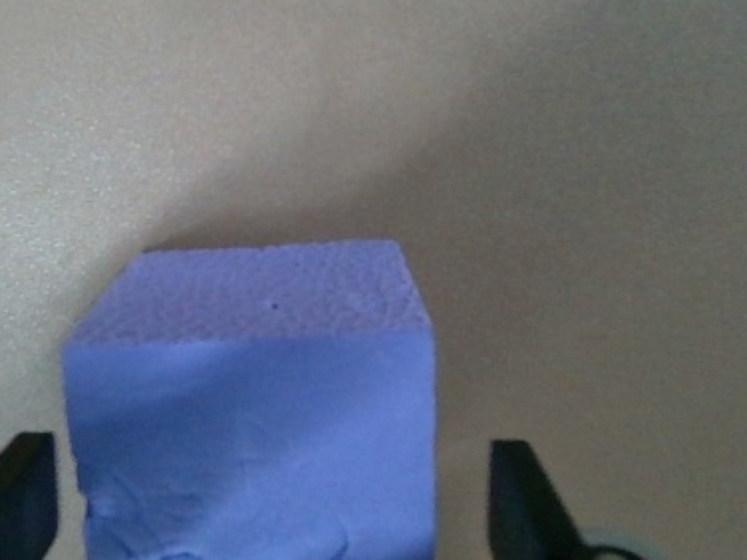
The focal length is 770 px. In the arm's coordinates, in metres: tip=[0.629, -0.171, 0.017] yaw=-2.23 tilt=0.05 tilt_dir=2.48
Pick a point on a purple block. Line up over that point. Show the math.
Purple block: at (255, 479)
Where the gripper would land: (273, 482)
Offset right in the image ≈ -0.001 m
Offset up in the image ≈ 0.021 m
Image right, in the arm's axes = (cos(yaw), sin(yaw)) = (cos(-2.23), sin(-2.23)) = (-0.612, -0.790)
Image up, in the arm's axes = (-sin(yaw), cos(yaw)) = (0.790, -0.612)
Move = offset right × image right + offset up × image up = -0.001 × (-0.612, -0.790) + 0.021 × (0.790, -0.612) = (0.017, -0.012) m
New position = tip + move = (0.629, -0.171) + (0.017, -0.012) = (0.646, -0.183) m
Length of the move = √(0.017² + (-0.012)²) = 0.021 m
Lined up before moving (within 0.02 m)? 0.021 ≥ 0.02, so no
